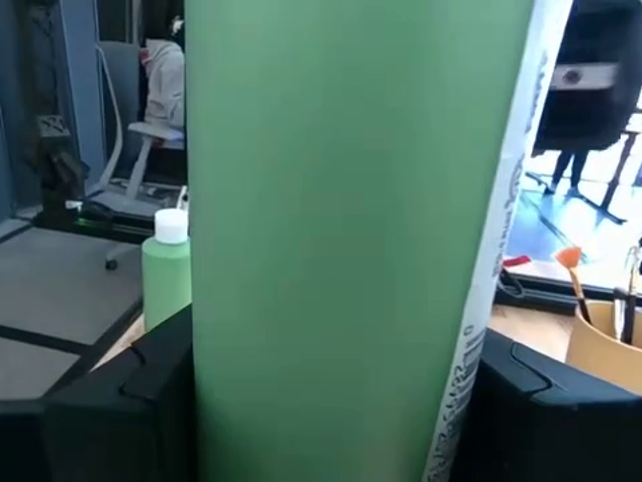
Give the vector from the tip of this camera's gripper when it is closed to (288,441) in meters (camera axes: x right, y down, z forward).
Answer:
(-0.004, 0.012, -0.045)

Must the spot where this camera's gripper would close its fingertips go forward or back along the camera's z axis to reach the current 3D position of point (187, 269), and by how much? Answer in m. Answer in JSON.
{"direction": "forward", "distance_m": 0.251}

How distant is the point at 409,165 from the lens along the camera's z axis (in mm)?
51

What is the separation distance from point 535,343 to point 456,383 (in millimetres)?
546

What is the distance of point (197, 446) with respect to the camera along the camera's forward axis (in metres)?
0.075

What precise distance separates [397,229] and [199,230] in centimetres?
2.7

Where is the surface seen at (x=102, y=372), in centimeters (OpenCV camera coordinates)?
(-3.3, 2.0, 6.3)

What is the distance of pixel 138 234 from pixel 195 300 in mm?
649

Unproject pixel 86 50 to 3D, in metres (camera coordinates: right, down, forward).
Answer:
(-1.507, -1.226, 2.638)

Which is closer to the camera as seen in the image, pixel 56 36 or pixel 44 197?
pixel 44 197

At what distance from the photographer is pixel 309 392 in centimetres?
6.2

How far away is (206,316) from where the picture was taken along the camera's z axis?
0.209ft

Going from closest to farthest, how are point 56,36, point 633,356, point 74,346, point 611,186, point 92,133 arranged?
point 633,356, point 74,346, point 56,36, point 92,133, point 611,186

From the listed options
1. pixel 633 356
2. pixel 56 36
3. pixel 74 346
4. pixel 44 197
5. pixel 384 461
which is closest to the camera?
pixel 384 461

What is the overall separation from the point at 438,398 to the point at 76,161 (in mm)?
710

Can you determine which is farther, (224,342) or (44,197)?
(44,197)

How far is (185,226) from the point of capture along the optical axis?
358mm

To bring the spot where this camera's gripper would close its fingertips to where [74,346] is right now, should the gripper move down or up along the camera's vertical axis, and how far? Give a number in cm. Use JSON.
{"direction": "down", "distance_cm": 38.6}

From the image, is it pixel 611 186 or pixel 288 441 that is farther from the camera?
pixel 611 186

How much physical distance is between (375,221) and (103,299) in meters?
2.115

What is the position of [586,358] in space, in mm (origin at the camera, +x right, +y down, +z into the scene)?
(227, 101, 399)

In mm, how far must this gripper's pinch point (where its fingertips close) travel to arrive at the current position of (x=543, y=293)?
619

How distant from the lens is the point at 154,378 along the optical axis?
61 mm

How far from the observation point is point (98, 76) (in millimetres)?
2768

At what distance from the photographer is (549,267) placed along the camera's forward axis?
0.768 meters

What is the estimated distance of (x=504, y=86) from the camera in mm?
50
